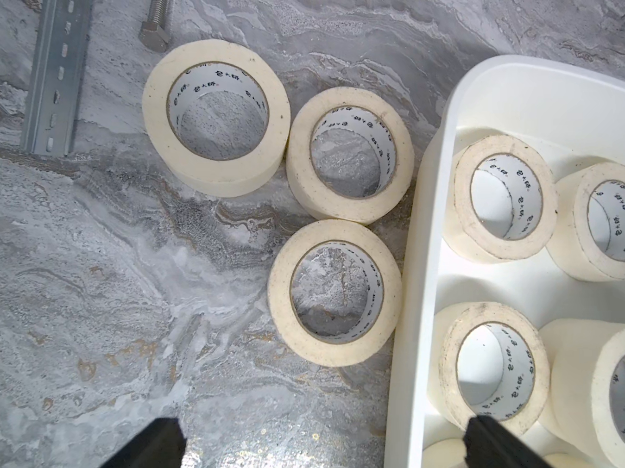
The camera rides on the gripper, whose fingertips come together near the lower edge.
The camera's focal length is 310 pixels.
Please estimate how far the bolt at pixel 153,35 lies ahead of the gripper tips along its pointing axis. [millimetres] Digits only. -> 260
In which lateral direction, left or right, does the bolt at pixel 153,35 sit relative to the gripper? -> left
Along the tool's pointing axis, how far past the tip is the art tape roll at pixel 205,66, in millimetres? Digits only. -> 237
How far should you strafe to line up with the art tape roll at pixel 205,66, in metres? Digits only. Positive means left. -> 0.098
